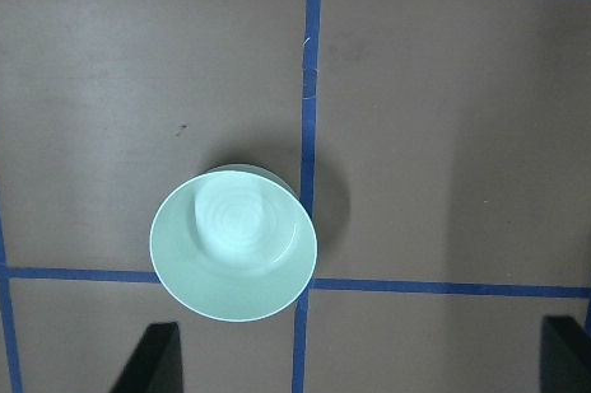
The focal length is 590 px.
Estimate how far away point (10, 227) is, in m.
0.477
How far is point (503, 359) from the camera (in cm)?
50.7
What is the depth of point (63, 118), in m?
0.450
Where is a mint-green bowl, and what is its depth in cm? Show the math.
Pixel: (232, 237)
Edges: (189, 181), (277, 312)
Span in the image = sqrt((277 - 189)**2 + (312 - 181)**2) = 158 px
Physical span ~ 11.9 cm
Distance from the camera = focal length * physical span / span in the image = 590 * 11.9 / 158 = 44.4 cm
